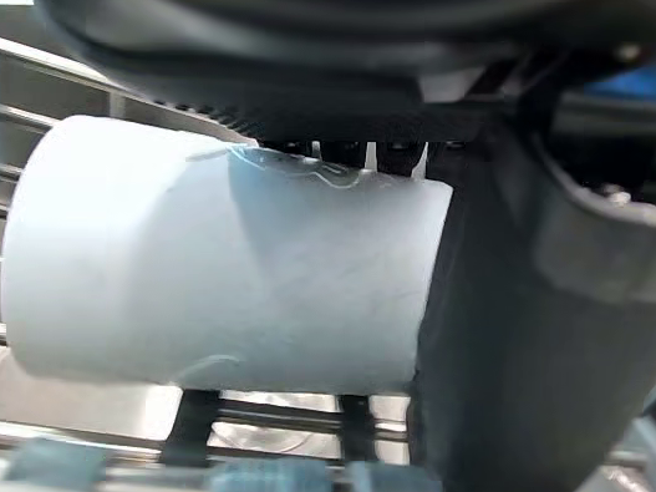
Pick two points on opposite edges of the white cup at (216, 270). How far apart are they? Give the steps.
True size ≈ 5.6 cm
Opposite edges: (195, 389), (240, 145)
Apparent size = √((240 − 195)² + (389 − 145)²) = 248 px
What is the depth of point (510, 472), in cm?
6.5
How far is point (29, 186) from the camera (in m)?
0.07
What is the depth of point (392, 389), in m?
0.09
